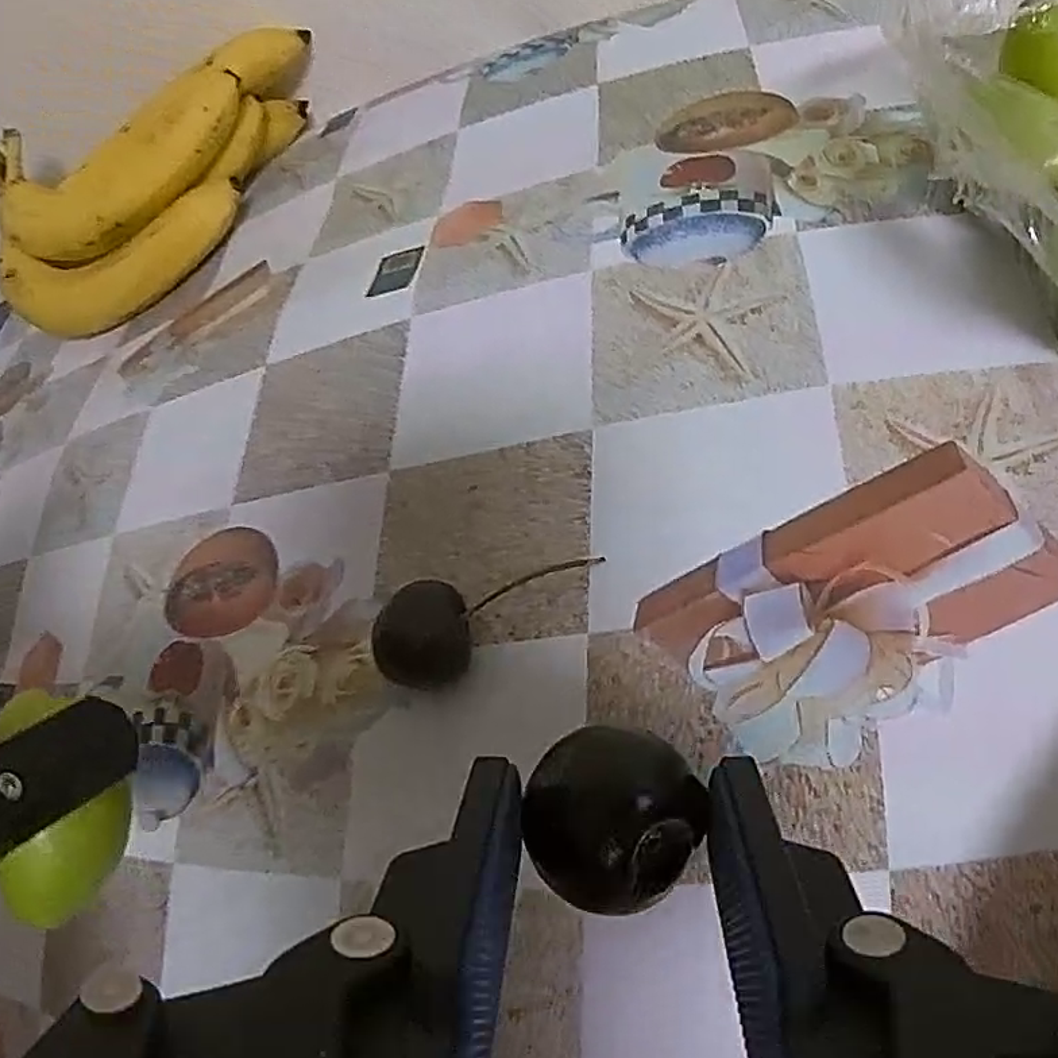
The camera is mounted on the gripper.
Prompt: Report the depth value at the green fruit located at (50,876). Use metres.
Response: about 0.137 m

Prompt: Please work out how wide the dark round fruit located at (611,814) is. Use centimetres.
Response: about 2.7 cm

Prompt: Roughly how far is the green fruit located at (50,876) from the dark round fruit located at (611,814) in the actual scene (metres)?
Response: about 0.124 m

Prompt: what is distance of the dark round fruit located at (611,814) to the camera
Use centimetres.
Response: about 11.4 cm

